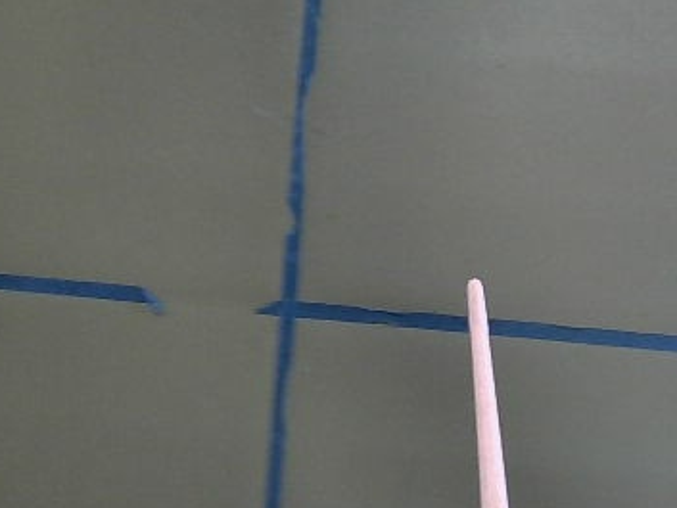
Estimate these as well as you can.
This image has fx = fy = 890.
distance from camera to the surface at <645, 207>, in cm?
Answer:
about 51 centimetres
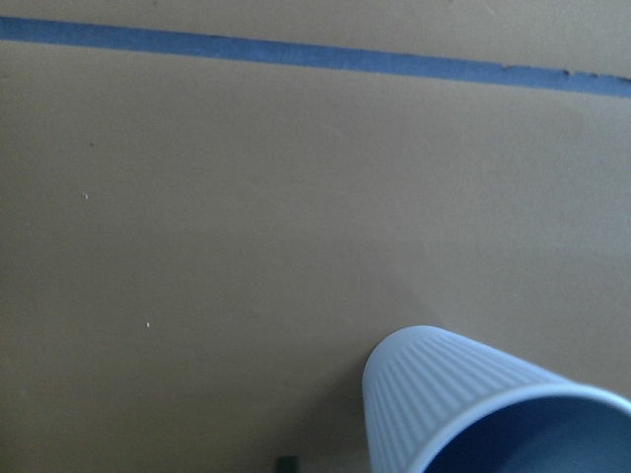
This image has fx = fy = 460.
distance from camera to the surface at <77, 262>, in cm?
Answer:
about 20 centimetres
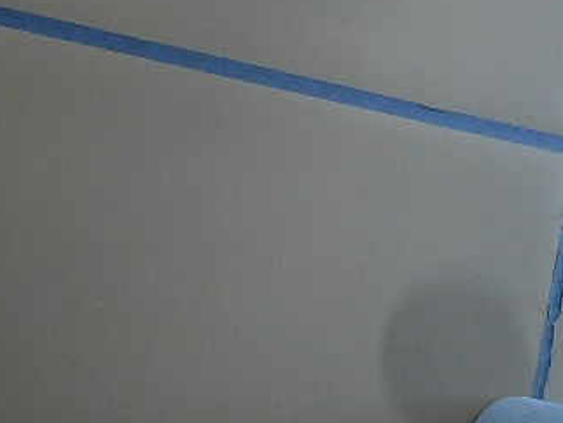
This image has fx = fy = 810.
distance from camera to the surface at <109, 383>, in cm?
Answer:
about 42 centimetres
